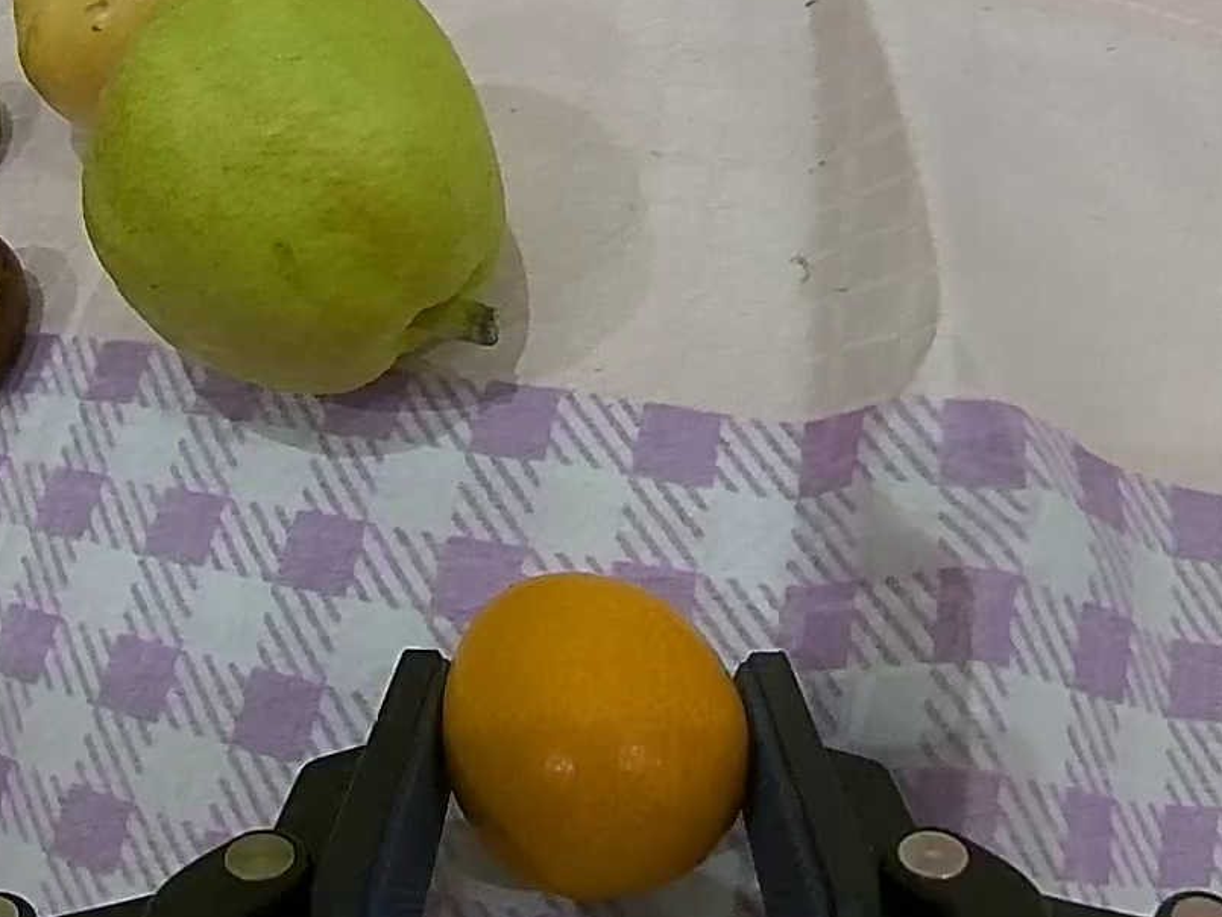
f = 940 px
Side to side, the width of the orange at (592, 714) is about 35 millimetres.
The Euclidean distance from the orange at (592, 714) to the green fruit at (289, 166) measures 72 millimetres.
